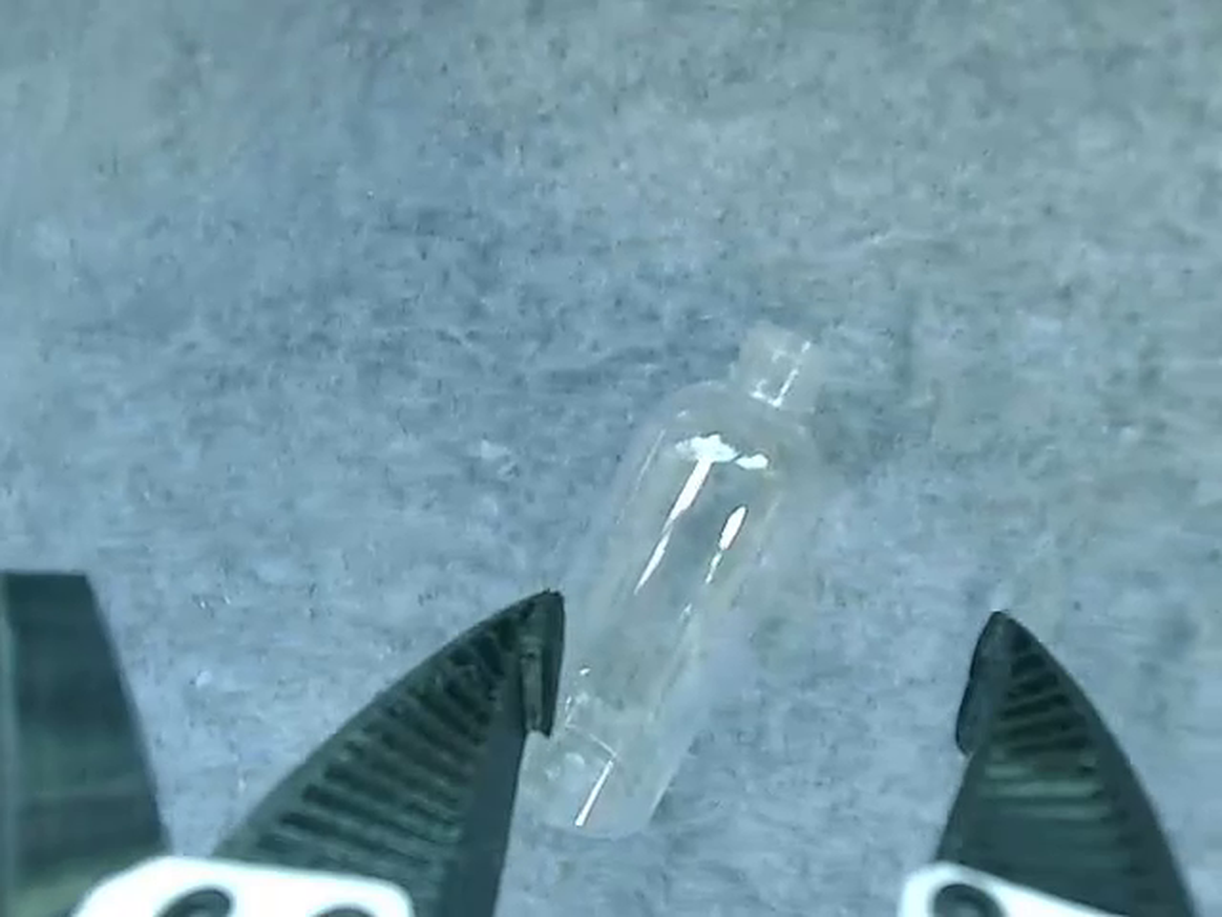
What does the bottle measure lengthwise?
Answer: approximately 13.2 centimeters
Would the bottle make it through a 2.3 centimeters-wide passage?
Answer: no
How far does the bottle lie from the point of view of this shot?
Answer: approximately 20.1 centimeters
